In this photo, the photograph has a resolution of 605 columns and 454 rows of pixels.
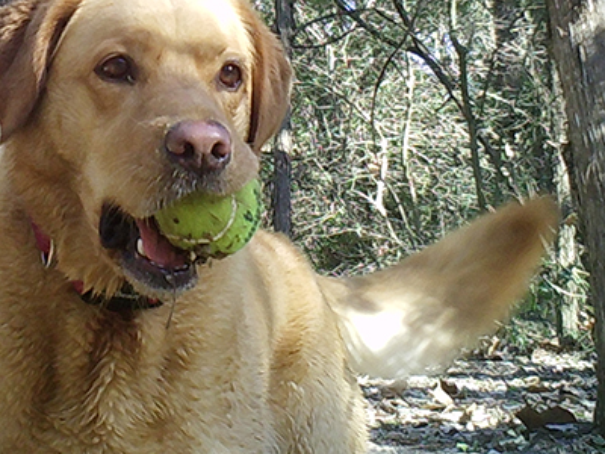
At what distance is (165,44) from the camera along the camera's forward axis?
8.37ft

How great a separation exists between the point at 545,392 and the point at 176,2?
555 centimetres

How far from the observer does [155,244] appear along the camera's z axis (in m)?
2.38

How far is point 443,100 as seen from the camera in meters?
11.4

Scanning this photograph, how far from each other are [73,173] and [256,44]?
2.46 ft

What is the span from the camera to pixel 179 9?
265 cm

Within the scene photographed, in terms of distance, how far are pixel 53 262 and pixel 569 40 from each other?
3820 mm

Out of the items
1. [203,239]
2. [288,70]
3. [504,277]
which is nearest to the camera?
[203,239]

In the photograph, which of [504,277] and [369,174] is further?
[369,174]

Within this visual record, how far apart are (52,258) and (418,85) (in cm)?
915

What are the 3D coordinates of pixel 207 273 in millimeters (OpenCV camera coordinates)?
(-250, 122, 2764)

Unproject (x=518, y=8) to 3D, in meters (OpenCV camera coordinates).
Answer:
(1.93, -1.99, 9.88)

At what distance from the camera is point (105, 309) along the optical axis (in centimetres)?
254

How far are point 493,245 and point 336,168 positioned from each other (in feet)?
21.7

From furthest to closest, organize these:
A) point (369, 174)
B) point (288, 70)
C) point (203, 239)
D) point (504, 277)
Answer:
point (369, 174) > point (504, 277) > point (288, 70) > point (203, 239)

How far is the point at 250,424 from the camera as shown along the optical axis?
2782mm

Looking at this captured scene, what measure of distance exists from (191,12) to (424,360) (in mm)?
2016

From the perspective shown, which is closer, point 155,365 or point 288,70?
point 155,365

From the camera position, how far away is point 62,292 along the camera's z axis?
2.54 m

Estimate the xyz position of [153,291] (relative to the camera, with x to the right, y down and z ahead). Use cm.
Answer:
(-33, 15, 234)

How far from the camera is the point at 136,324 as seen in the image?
2555 millimetres

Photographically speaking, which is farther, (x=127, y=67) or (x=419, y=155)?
(x=419, y=155)

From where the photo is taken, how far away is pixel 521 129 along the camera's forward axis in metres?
10.6
